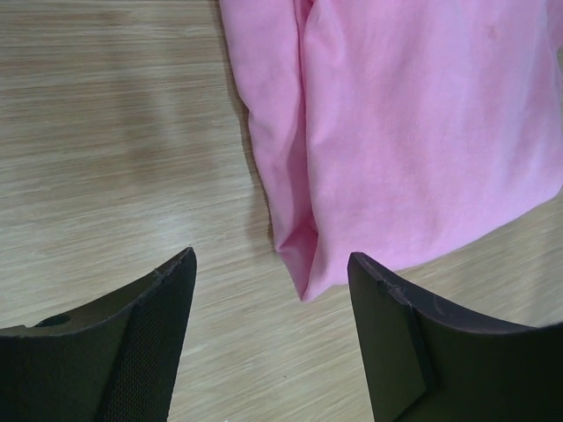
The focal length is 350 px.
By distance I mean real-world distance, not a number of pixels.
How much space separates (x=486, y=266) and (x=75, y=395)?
400mm

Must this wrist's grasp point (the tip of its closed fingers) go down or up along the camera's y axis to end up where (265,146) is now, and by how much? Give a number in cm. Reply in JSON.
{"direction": "up", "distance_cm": 5.5}

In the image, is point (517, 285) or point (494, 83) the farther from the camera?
point (517, 285)

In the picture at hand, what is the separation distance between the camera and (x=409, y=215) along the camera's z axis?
0.202 m

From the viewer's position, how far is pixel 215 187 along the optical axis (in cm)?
20.0

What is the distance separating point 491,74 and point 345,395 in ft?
0.982

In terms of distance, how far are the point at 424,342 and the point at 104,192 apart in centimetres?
16.1

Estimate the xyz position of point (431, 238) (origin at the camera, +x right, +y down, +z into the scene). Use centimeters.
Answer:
(9.1, 1.6, 20.9)

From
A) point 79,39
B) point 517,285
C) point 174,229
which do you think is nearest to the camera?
point 79,39

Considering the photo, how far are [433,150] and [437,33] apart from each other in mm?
61

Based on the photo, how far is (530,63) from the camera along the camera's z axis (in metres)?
0.214

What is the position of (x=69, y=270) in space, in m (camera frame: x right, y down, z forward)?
(-0.112, 0.030, 0.180)

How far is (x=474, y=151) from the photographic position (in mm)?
204

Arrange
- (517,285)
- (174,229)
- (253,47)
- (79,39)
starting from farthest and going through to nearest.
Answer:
(517,285), (174,229), (253,47), (79,39)

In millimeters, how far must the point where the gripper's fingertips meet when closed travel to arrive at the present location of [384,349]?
63

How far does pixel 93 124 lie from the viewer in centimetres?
16.1

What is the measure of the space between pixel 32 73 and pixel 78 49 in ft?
0.070

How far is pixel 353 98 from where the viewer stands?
7.34 inches

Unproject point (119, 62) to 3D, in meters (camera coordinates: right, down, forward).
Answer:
(-0.075, -0.069, 0.157)

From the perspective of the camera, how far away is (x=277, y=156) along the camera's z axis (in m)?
0.194

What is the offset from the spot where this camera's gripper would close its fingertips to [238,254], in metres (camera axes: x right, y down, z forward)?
(-0.025, 0.009, 0.074)

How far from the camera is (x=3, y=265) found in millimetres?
165

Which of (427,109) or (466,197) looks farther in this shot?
(466,197)

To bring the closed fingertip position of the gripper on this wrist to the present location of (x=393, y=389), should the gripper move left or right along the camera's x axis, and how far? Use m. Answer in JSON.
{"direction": "right", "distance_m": 0.033}

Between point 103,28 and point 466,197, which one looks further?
point 466,197

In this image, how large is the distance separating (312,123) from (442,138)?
0.076m

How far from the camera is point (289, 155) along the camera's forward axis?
0.193 metres
